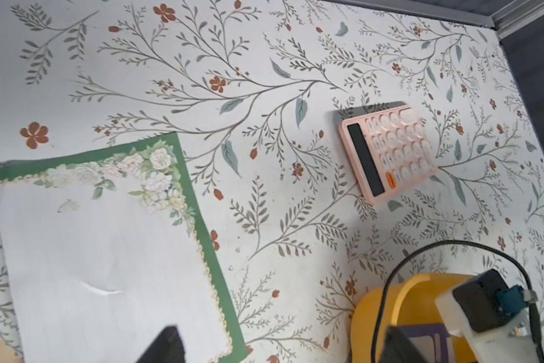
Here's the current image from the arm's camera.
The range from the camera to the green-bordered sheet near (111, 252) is 10 in.
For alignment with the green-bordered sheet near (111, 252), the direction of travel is left.
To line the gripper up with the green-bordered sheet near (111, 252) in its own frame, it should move 5 in to the left and 3 in down.
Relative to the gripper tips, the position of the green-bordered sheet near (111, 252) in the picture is higher.
